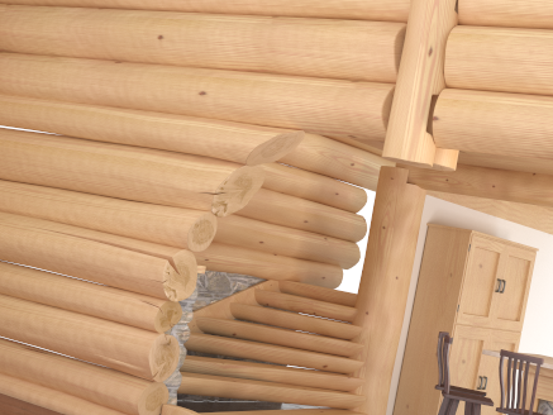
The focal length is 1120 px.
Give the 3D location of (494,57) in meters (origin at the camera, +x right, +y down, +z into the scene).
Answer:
(1.56, -1.08, 8.02)

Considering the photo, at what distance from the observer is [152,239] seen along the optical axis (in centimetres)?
997

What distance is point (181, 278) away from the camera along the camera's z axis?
9.76m

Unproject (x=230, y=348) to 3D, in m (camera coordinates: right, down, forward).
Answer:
(-0.47, 1.46, 11.66)

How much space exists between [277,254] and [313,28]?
429cm

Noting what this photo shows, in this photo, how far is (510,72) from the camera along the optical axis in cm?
796

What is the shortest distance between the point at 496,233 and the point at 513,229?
47 centimetres

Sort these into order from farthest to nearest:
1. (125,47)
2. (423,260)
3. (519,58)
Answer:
(423,260) > (125,47) > (519,58)

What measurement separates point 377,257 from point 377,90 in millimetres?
3918

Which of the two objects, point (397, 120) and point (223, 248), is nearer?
point (397, 120)

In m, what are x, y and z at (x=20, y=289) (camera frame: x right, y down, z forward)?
(-2.36, 0.77, 10.70)

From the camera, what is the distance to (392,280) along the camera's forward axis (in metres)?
12.2

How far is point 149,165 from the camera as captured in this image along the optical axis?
10.0 metres

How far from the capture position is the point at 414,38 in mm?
8353

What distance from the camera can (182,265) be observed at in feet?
32.0

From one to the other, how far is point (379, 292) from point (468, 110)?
14.6 feet

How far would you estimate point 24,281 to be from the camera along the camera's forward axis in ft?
35.0

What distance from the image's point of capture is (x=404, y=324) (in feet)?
42.1

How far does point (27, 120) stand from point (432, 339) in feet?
16.4

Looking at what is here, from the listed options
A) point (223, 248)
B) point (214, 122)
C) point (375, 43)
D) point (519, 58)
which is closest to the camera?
point (519, 58)

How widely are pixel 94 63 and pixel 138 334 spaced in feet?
8.54

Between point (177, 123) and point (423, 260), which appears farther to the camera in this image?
point (423, 260)
